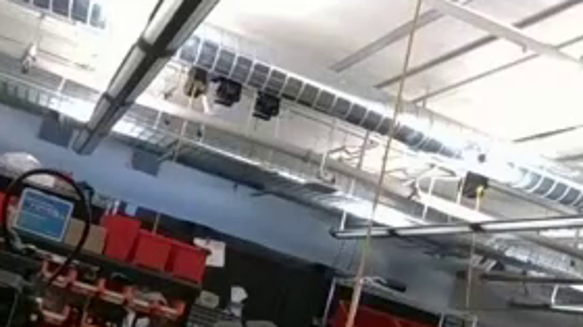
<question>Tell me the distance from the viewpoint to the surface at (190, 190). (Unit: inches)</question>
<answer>191.5</answer>
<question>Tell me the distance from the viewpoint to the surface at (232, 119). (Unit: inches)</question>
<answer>183.7</answer>
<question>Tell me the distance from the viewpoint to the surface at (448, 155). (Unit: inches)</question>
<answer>173.2</answer>
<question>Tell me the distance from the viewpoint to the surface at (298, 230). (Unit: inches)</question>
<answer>199.0</answer>
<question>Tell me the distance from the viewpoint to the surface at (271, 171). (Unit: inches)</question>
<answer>190.5</answer>
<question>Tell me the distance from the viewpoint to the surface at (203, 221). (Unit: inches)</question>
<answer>190.5</answer>
